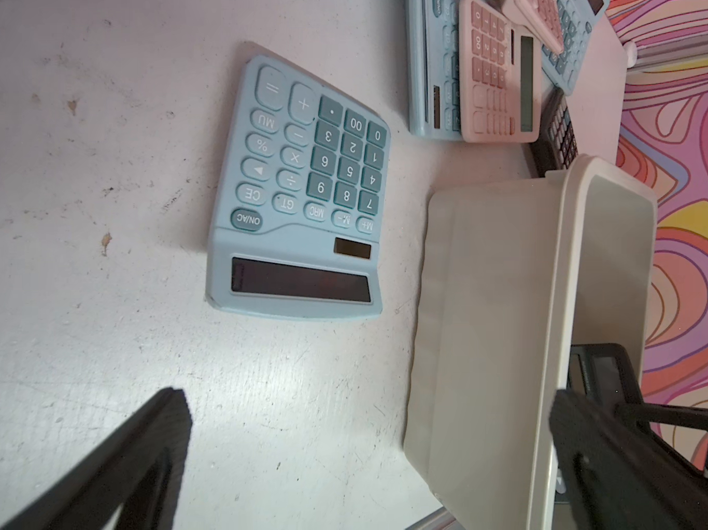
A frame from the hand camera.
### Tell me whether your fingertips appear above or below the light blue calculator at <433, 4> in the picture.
below

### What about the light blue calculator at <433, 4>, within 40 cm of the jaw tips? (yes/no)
yes

